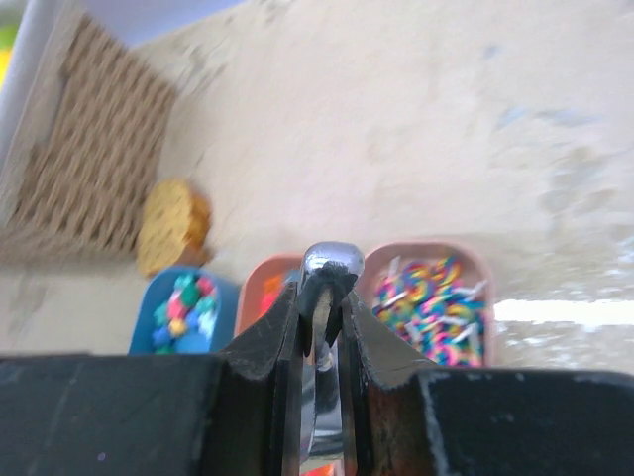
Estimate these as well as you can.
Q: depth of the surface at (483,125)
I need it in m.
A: About 0.333 m.
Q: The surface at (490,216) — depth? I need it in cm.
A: Close to 31.1 cm.
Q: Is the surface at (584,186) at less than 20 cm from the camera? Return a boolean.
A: false
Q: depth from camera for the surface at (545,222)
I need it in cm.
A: I'd estimate 29.2 cm.
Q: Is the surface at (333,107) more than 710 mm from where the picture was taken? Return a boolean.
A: false
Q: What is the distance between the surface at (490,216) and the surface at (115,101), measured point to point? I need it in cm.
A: Around 42.5 cm, point to point.
